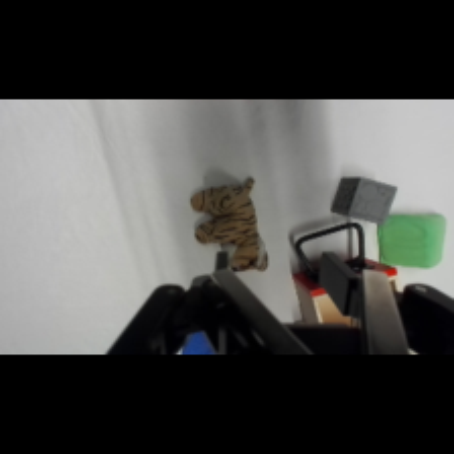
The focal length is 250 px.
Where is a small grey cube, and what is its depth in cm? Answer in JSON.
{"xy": [363, 197], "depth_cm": 33.9}
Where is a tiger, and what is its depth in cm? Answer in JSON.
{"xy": [232, 225], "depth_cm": 33.0}
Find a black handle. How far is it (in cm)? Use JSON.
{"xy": [329, 242], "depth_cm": 39.9}
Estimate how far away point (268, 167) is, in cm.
37.5
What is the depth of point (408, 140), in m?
0.378
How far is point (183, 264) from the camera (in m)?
0.394
